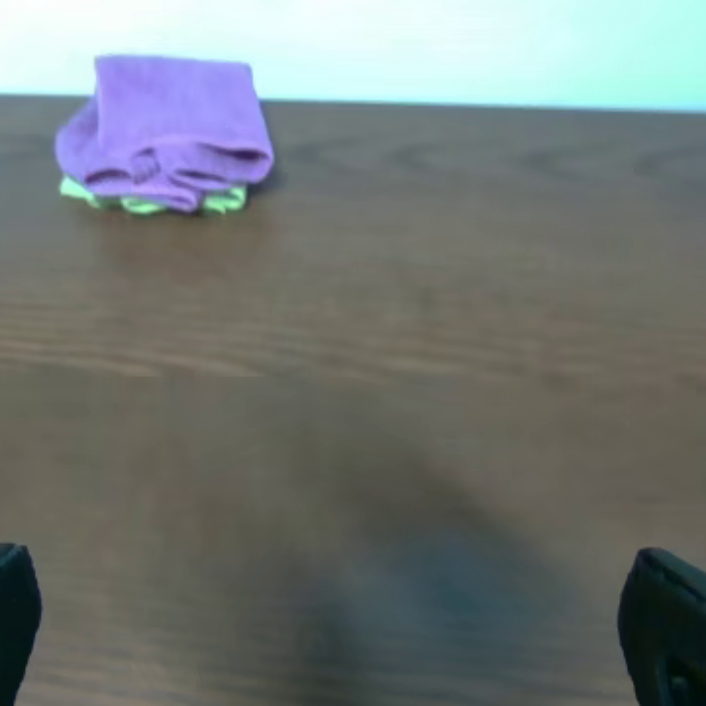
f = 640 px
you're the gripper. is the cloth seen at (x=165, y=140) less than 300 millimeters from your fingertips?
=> no
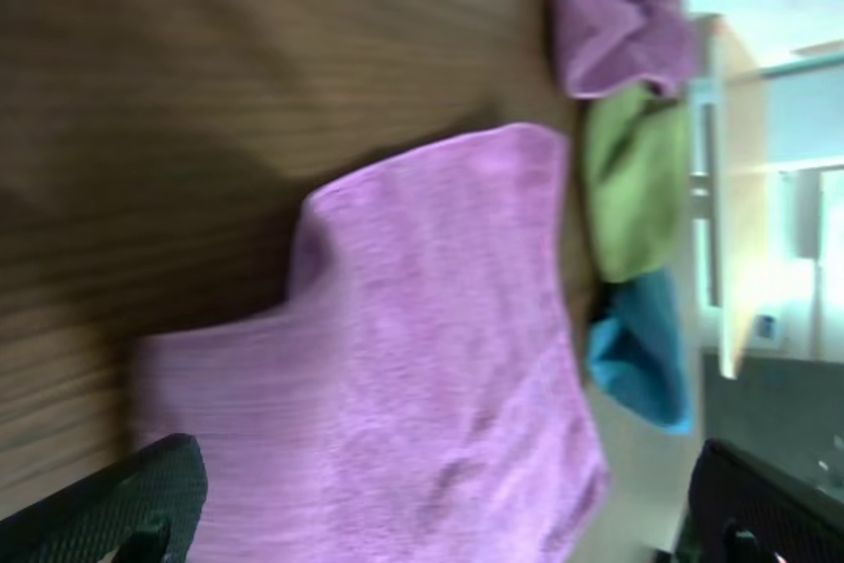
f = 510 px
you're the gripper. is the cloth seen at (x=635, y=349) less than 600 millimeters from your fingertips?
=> yes
